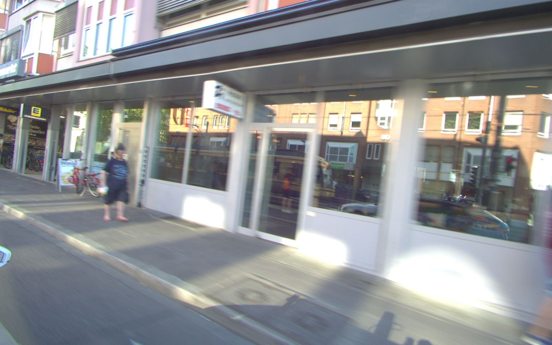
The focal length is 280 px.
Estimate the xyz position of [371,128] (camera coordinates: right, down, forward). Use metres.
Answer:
(3.34, -1.75, 10.00)

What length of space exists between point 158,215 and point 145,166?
4.67 feet

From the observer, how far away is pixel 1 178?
477 inches

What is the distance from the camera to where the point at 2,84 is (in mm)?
11412

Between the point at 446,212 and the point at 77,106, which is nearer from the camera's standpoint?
the point at 446,212

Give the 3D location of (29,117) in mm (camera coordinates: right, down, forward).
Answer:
(-9445, -2309, 10795)

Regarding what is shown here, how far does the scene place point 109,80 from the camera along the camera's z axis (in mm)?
7194

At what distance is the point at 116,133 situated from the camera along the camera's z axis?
28.5 ft

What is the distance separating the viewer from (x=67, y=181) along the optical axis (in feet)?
31.0

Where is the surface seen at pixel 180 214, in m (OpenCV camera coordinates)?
(-2.41, 0.81, 7.08)

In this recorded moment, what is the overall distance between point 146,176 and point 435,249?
23.2ft

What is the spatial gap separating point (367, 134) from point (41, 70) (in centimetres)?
1317

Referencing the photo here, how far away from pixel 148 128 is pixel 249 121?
11.4 feet

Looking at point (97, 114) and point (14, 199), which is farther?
point (97, 114)

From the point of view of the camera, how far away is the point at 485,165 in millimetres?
11238

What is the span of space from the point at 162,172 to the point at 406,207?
21.8 feet

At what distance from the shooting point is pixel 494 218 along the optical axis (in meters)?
7.50

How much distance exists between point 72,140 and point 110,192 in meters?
6.31

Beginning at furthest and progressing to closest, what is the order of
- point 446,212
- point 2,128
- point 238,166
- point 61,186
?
point 2,128 > point 61,186 > point 446,212 > point 238,166

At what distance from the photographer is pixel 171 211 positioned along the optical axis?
23.8ft

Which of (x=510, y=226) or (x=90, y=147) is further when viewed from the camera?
(x=90, y=147)

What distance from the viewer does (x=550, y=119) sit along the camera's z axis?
350 centimetres

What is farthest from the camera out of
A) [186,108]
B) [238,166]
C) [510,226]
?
[186,108]
